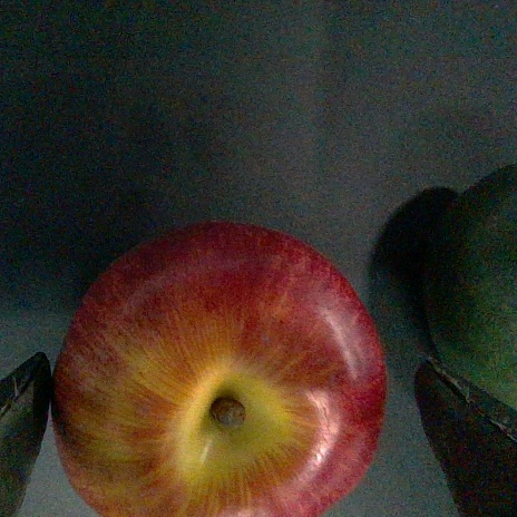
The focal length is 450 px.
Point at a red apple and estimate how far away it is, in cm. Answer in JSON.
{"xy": [218, 380], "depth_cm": 8.8}
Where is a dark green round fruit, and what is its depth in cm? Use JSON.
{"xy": [491, 280], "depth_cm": 12.2}
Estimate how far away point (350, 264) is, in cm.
16.1
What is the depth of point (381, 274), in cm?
16.2
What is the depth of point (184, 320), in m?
0.09
